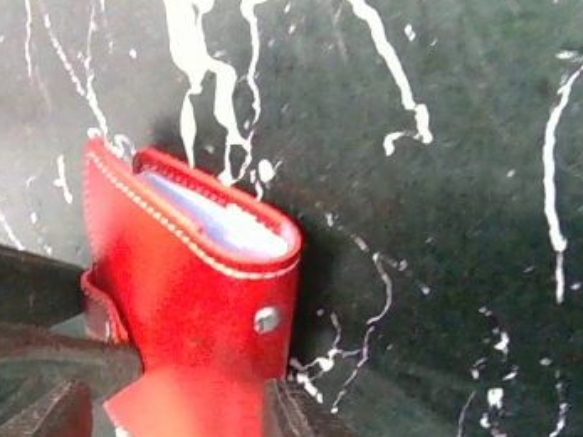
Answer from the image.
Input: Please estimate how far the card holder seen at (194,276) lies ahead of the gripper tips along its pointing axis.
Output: 2.1 centimeters.
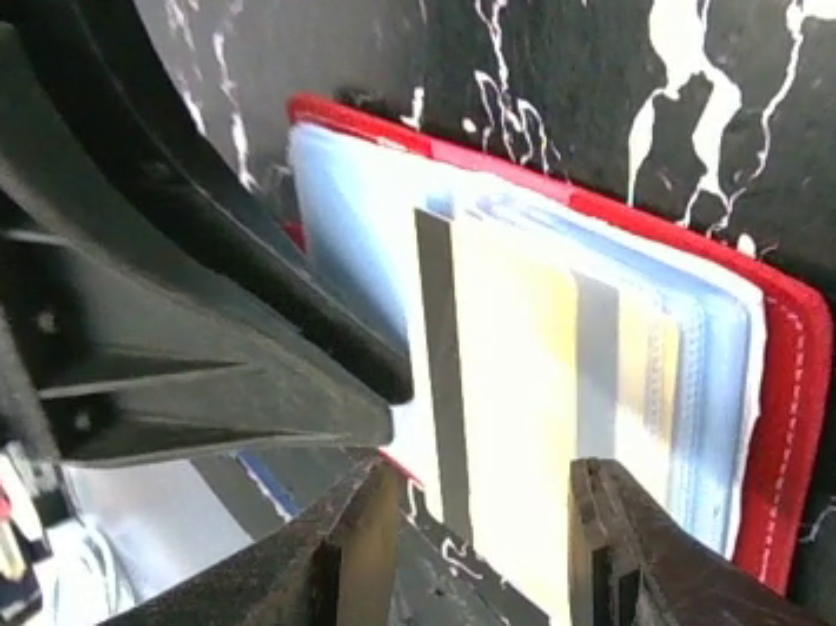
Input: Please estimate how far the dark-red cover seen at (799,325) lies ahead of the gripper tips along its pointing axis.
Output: 1.2 centimeters.
